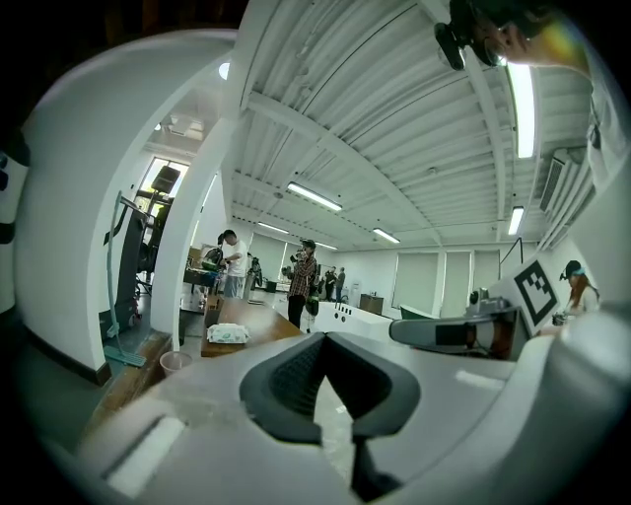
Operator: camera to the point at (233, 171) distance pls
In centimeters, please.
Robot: I'd say 251.9 cm.
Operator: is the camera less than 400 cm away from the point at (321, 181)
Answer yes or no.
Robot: Yes
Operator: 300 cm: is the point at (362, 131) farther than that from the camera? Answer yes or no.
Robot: No
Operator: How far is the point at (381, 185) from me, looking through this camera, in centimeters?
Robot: Roughly 210.3 cm.
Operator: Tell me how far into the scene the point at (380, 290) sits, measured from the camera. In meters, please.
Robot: Around 5.130 m.
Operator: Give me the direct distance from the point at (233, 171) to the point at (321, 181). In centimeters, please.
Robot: Around 180.9 cm.
